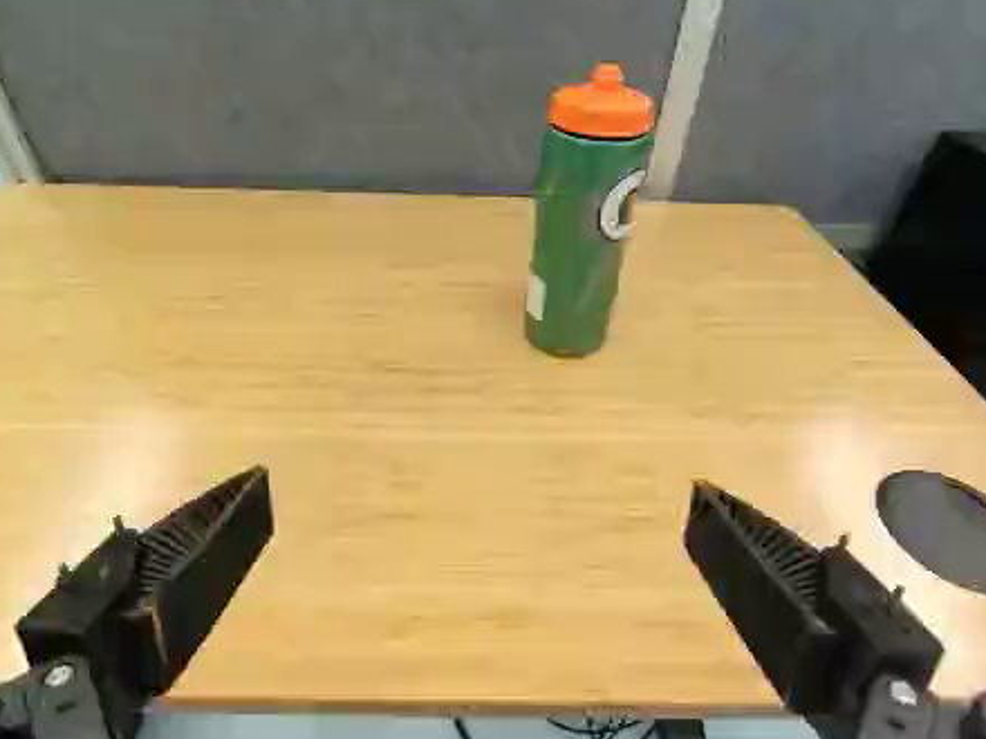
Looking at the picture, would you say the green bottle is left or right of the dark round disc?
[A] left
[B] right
A

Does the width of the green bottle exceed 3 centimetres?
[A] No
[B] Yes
B

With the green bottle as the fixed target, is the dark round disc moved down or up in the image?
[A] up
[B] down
A

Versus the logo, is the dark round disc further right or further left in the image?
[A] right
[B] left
A

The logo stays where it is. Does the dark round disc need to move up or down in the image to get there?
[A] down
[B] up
B

